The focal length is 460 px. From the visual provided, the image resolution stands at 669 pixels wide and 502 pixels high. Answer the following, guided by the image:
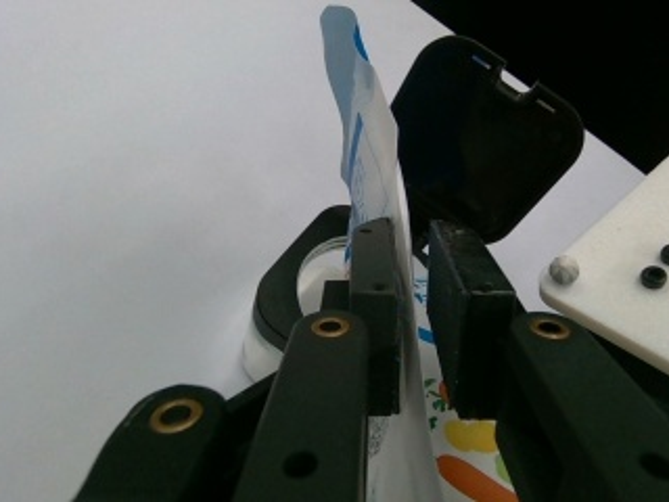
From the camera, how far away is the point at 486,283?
8.1cm

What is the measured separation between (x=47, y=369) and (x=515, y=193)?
0.740ft

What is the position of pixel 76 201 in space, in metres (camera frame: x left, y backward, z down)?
(0.145, -0.266, -0.028)

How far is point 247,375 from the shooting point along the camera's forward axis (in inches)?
9.46

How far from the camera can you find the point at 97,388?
0.220 metres

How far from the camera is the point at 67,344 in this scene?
0.227 m

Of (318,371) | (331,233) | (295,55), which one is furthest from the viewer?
(295,55)

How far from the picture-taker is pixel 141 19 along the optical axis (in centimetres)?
35.5

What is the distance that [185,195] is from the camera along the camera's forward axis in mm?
286

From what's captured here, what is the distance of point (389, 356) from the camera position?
0.269 feet

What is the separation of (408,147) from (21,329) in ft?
0.659

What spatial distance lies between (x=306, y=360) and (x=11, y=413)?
0.204 m

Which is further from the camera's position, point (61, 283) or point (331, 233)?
point (61, 283)

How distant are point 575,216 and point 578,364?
0.357 metres

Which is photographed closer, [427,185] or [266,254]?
[427,185]

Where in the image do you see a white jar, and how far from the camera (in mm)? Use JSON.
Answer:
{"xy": [310, 272], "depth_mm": 191}

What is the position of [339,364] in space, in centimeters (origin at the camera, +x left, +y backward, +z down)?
(-0.1, -6.5, 1.6)

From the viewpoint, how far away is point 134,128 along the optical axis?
0.991 ft
